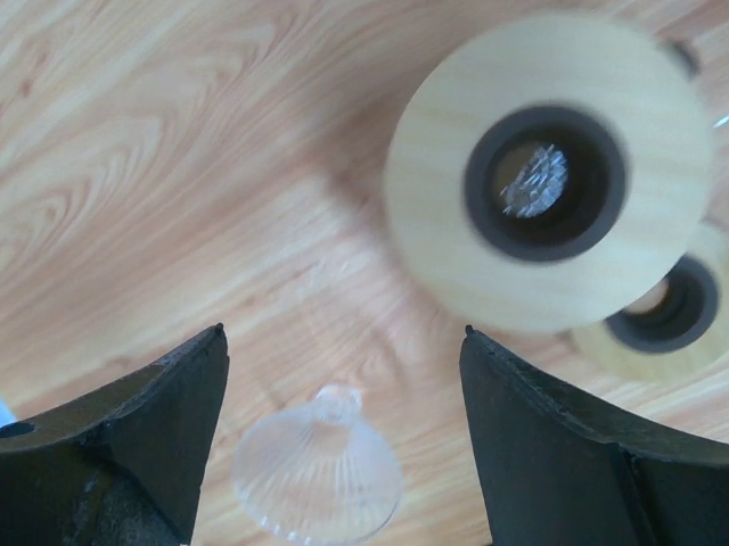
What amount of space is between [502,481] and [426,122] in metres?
0.127

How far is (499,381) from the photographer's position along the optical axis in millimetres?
111

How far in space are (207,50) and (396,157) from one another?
0.166m

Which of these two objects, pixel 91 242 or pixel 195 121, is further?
pixel 91 242

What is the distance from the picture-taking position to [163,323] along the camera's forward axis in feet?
1.114

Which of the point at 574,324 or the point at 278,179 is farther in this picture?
the point at 278,179

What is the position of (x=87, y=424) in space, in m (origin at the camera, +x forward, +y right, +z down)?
(0.074, -0.043, 0.023)

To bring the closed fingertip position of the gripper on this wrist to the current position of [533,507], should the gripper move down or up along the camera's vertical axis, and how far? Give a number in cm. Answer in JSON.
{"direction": "down", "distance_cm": 2.5}

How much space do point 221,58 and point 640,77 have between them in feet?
0.719

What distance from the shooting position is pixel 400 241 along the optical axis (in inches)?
7.77

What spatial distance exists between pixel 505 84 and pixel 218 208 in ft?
0.651

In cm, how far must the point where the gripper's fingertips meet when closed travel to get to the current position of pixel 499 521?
6.5

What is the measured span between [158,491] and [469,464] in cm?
30.1

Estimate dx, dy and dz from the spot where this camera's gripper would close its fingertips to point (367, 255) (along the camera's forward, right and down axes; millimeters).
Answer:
(165, 8, -30)

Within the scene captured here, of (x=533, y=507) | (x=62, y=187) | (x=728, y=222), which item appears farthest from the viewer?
(x=62, y=187)

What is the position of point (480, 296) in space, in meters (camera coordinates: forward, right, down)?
(0.202, 0.047, 0.010)

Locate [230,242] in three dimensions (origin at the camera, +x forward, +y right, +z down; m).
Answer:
(0.319, -0.087, -0.020)

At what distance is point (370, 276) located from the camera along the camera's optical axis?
31.8 centimetres

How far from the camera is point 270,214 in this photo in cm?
31.1

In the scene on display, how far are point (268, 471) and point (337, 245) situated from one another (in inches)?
7.31

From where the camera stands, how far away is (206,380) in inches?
4.84

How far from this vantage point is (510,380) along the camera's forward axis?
0.104 metres

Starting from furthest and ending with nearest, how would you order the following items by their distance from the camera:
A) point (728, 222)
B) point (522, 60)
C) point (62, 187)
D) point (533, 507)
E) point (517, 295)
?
point (62, 187) → point (728, 222) → point (517, 295) → point (522, 60) → point (533, 507)

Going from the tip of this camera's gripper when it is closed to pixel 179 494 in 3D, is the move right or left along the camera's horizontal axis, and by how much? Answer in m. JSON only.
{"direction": "left", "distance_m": 0.033}

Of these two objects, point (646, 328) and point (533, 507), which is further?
point (646, 328)

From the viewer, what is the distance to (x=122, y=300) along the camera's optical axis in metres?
0.337

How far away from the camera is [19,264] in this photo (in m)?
0.335
